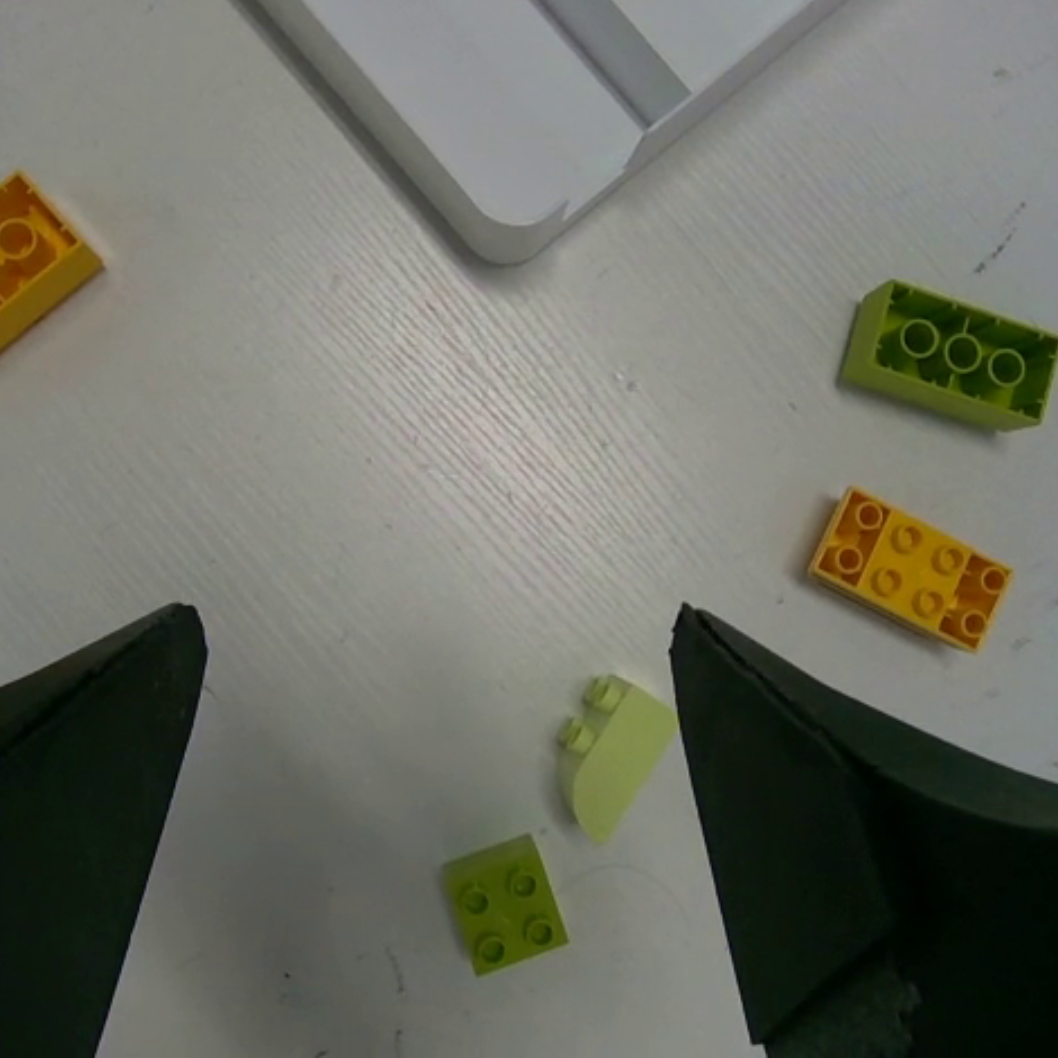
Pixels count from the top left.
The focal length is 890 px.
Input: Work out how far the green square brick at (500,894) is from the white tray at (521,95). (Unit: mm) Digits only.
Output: 269
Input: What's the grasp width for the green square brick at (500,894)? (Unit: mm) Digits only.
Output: 31
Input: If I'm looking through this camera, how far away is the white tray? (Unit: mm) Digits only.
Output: 308
